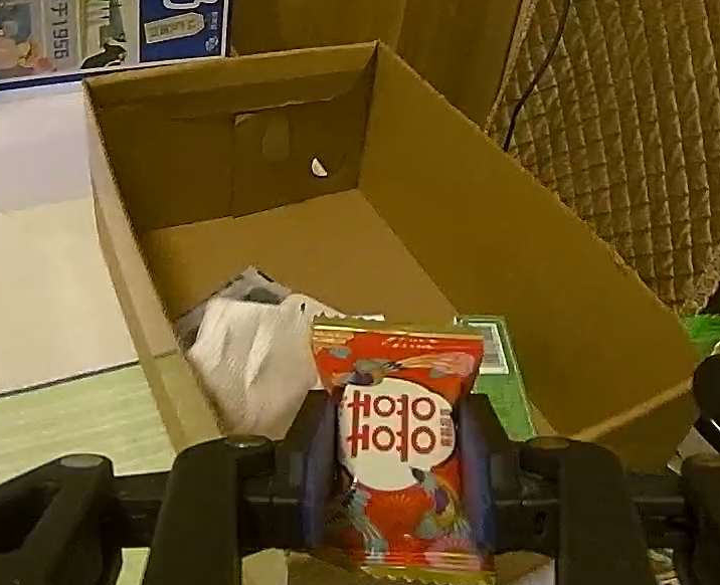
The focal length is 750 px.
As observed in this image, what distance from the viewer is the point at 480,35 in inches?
40.07

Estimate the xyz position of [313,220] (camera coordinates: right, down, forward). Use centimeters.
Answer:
(-3.5, -5.4, 56.3)

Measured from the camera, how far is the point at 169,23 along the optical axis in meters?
0.676

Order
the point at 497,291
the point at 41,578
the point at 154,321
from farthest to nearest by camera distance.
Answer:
1. the point at 497,291
2. the point at 154,321
3. the point at 41,578

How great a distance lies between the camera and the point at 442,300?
1.701 feet

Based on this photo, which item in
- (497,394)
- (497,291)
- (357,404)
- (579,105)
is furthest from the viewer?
(579,105)

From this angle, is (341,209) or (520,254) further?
(341,209)

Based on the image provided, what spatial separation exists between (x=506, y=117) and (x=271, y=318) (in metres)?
0.711

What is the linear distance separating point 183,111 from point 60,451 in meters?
0.229

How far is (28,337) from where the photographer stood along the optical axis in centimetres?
44.4

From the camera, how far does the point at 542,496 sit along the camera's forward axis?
0.103 meters

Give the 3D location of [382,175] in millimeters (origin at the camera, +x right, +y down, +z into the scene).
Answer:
(17, -87, 558)

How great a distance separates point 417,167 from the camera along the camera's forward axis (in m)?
0.510

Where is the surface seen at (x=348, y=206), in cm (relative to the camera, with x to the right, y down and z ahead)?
(-0.9, -6.6, 57.9)

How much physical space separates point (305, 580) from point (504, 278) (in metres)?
0.260

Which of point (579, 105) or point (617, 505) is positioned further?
point (579, 105)

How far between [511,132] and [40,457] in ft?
2.511

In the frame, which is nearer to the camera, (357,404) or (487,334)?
(357,404)

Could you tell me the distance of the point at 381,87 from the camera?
1.713ft

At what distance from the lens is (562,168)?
91.1cm

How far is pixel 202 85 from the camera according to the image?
467 mm

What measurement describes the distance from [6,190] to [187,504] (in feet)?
1.749

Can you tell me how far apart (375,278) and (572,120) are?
0.478 meters
